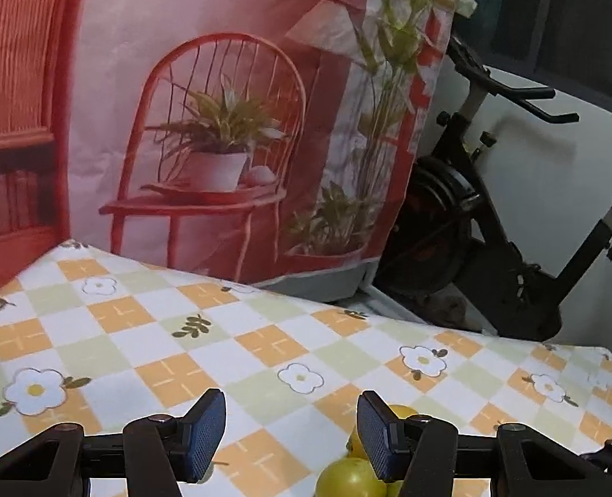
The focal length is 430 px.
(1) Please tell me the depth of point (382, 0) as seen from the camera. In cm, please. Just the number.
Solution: 94.5
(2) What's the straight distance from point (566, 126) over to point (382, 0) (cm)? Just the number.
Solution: 81.4
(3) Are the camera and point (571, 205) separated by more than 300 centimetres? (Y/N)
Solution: N
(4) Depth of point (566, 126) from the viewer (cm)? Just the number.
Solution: 127.5
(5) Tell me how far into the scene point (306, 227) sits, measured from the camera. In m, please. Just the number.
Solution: 1.142
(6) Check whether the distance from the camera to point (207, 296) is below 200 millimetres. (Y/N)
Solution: N
